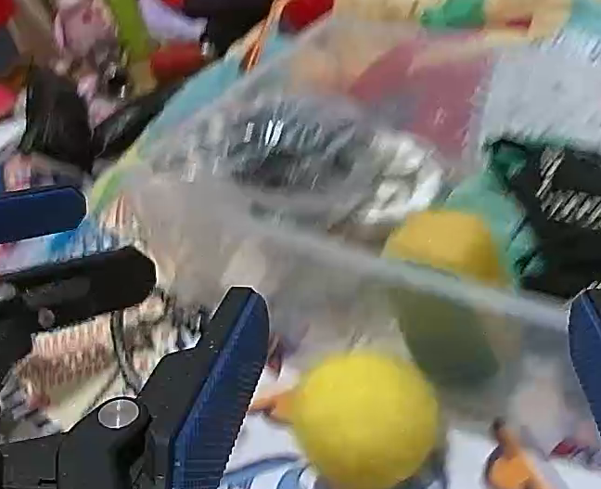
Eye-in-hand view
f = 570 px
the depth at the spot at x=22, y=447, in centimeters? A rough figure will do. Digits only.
8
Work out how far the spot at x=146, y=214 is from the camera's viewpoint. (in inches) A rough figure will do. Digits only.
9
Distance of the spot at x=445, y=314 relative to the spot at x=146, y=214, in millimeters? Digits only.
126
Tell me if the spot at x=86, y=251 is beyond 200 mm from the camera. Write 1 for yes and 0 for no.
1
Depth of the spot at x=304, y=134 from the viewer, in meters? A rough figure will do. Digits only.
0.22
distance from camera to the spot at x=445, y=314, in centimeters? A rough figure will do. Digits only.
16
